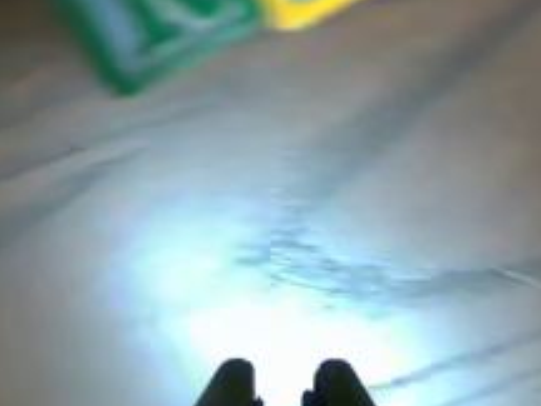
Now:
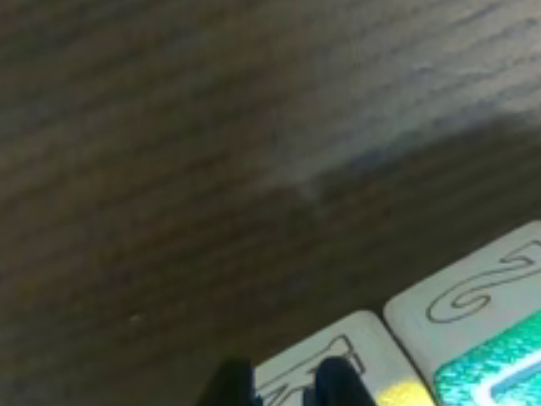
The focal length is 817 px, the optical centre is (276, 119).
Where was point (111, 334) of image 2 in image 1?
out of view
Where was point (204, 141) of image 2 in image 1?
out of view
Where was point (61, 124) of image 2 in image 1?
out of view
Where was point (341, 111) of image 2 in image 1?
out of view
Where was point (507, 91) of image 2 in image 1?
out of view
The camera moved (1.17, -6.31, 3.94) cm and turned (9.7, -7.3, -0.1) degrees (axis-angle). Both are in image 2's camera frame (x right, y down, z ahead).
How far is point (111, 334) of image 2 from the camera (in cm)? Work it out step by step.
Match in image 1: out of view, so can't triangulate
Depth ≈ 12.4 cm
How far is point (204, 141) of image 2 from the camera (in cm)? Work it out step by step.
Match in image 1: out of view, so can't triangulate
Depth ≈ 12.4 cm
